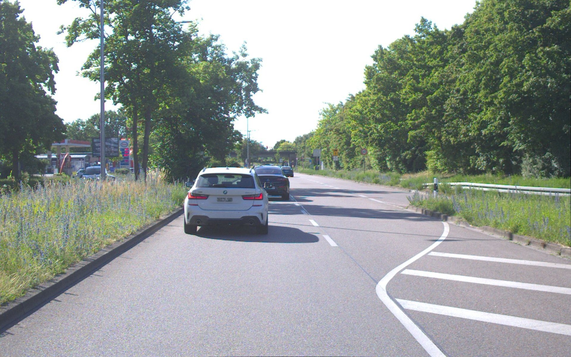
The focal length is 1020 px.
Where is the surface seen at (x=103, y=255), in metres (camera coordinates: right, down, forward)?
(-2.72, 1.21, 15.40)

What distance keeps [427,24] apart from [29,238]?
66501 millimetres

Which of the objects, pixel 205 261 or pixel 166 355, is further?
pixel 205 261

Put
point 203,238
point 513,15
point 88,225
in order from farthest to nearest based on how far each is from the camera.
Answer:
point 513,15 > point 203,238 > point 88,225

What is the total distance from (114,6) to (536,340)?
3586 cm

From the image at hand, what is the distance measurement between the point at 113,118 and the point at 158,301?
24.1m

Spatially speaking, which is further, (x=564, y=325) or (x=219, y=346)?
(x=564, y=325)

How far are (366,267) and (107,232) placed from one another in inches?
195

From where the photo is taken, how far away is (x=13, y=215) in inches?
644

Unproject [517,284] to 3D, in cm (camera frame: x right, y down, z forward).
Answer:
(304, 141, 1323)

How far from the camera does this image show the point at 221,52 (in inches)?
2794

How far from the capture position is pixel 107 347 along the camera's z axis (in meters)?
8.45

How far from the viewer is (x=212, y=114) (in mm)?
58989

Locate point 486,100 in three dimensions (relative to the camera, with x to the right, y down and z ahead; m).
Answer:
(10.77, -3.94, 54.20)

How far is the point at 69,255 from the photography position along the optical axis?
45.2 feet

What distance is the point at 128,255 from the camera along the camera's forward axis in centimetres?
1665

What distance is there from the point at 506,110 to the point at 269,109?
2193cm

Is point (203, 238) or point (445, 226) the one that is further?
point (445, 226)

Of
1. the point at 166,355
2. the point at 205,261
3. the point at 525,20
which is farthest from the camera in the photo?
the point at 525,20

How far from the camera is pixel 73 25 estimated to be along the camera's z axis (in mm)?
42577

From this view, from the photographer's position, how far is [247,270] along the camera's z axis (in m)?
14.6

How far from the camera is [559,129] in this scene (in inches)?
2049

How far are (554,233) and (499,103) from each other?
3579cm
